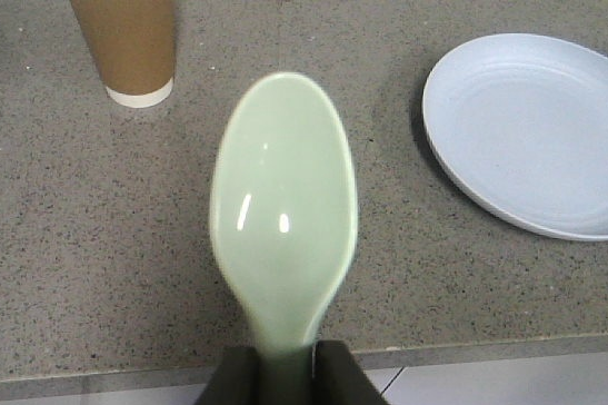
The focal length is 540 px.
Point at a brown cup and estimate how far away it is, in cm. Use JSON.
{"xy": [128, 32], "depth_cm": 39.8}
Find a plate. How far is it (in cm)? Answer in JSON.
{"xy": [537, 122], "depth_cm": 48.6}
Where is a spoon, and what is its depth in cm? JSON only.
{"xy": [283, 194], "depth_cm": 12.5}
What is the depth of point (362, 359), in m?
0.38
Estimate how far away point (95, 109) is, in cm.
46.9
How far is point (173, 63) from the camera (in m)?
0.47
